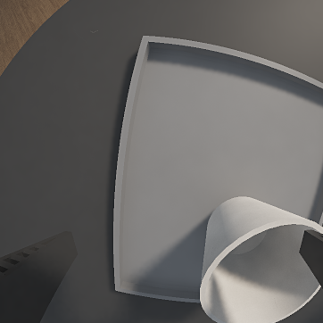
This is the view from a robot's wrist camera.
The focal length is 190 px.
I'd like the distance from the camera to the cup at [255, 265]. Give it in mm. 132 mm
Estimate how far from the lens the spot at [226, 31] is. Give it in mm. 138 mm
Is distance camera to the tray at [213, 155] smaller than 260 mm? Return a boolean. true
Distance between the cup at [255, 265] and the spot at [171, 289] please
Give it in mm. 91 mm
I need to know which is nearer the camera, the spot at [30, 78] or the spot at [315, 178]. the spot at [315, 178]
Find the distance between the spot at [94, 234] and the tray at [213, 155]. Give it in mm. 134 mm
